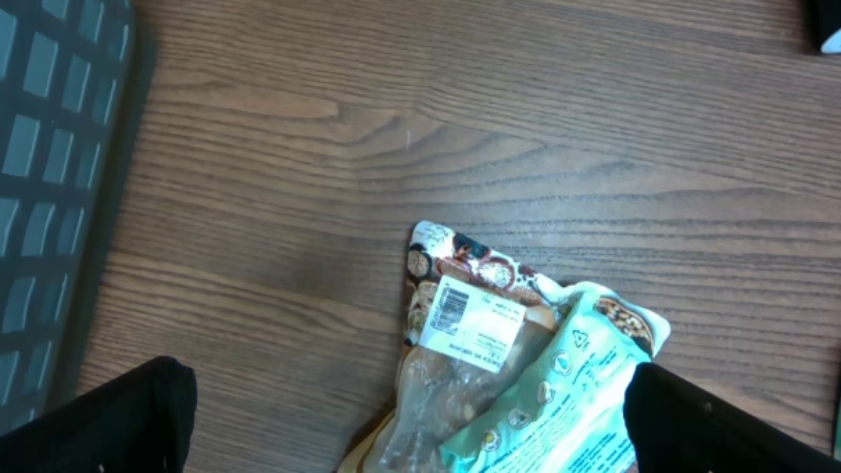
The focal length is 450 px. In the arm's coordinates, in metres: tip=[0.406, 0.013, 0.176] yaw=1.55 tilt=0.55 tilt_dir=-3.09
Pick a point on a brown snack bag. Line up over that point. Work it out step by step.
Brown snack bag: at (465, 319)
Where the gripper would land: (413, 312)
Gap right in the image ≈ 0.028 m
Gap up in the image ≈ -0.003 m
Image right, in the arm's axes = (cos(yaw), sin(yaw)) = (cos(1.55), sin(1.55)) = (0.021, 1.000)
Image up, in the arm's axes = (-sin(yaw), cos(yaw)) = (-1.000, 0.021)
Move = gap right * image right + gap up * image up = 0.028 * (0.021, 1.000) + (-0.003) * (-1.000, 0.021) = (0.004, 0.028) m
Target = tip + move = (0.406, 0.013) + (0.004, 0.028) = (0.410, 0.041) m
Length of the move = sqrt(0.004^2 + 0.028^2) = 0.028 m
Already lined up (within 0.02 m)? 0.028 >= 0.02, so no
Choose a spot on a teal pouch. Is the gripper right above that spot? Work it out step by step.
Teal pouch: at (568, 389)
Where the gripper would land: (413, 312)
Gap right in the image ≈ 0.078 m
Gap up in the image ≈ -0.035 m
Image right, in the arm's axes = (cos(yaw), sin(yaw)) = (cos(1.55), sin(1.55)) = (0.021, 1.000)
Image up, in the arm's axes = (-sin(yaw), cos(yaw)) = (-1.000, 0.021)
Move = gap right * image right + gap up * image up = 0.078 * (0.021, 1.000) + (-0.035) * (-1.000, 0.021) = (0.037, 0.077) m
Target = tip + move = (0.406, 0.013) + (0.037, 0.077) = (0.443, 0.090) m
Length of the move = sqrt(0.037^2 + 0.077^2) = 0.085 m
Lined up (within 0.02 m)? 0.085 >= 0.02, so no
